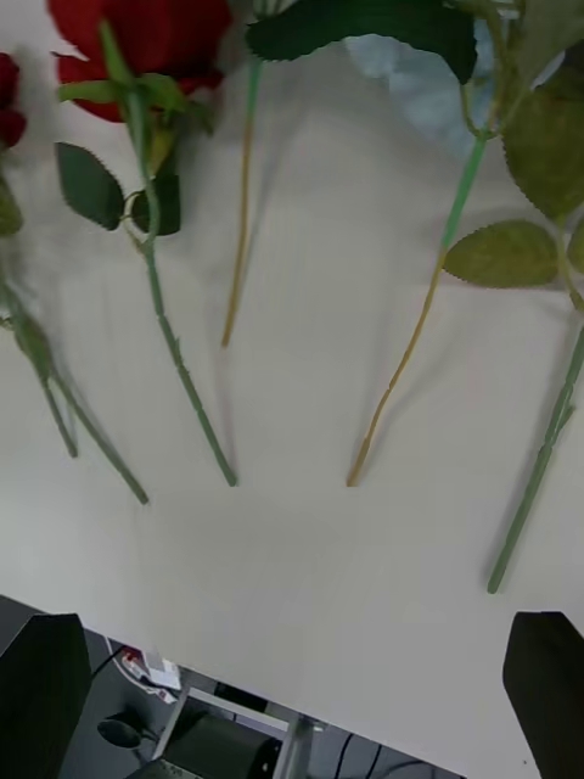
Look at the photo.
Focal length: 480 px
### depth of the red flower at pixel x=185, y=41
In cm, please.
23.7

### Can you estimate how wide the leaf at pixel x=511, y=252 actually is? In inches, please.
1.2

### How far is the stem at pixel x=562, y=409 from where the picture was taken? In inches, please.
9.3

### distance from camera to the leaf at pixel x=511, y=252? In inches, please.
9.1

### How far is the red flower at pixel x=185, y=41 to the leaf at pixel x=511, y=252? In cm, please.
19.3

